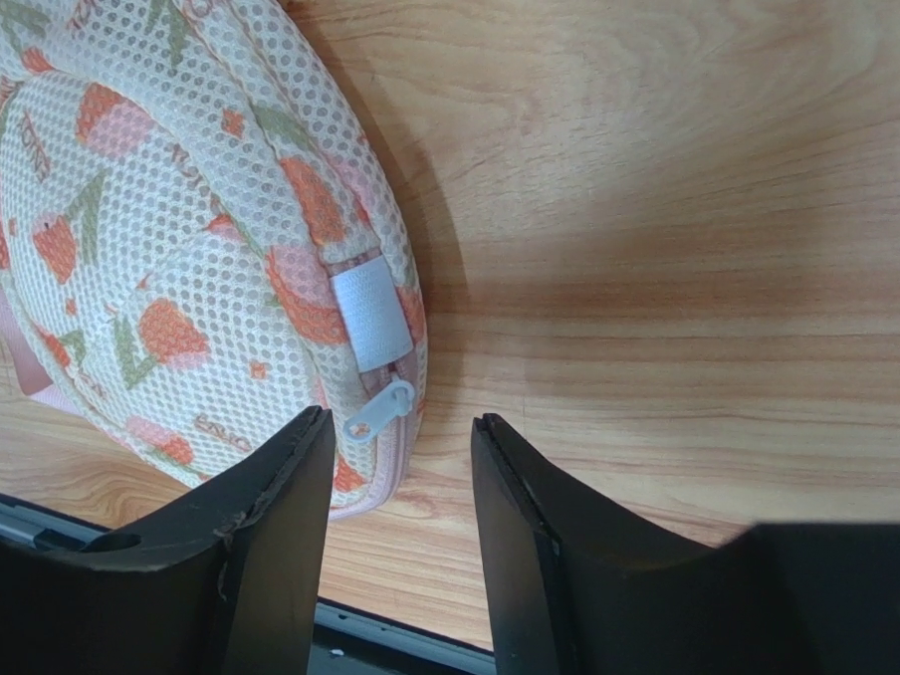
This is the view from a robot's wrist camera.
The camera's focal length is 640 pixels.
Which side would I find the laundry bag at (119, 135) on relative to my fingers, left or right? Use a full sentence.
To reach the laundry bag at (119, 135), the hand has to go left.

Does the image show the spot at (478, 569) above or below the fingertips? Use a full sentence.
The spot at (478, 569) appears below the fingertips in the image.

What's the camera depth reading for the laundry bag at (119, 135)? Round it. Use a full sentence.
The depth of the laundry bag at (119, 135) is 0.16 m.

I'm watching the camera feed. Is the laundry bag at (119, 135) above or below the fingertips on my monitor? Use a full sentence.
In the shot, the laundry bag at (119, 135) is above the fingertips.

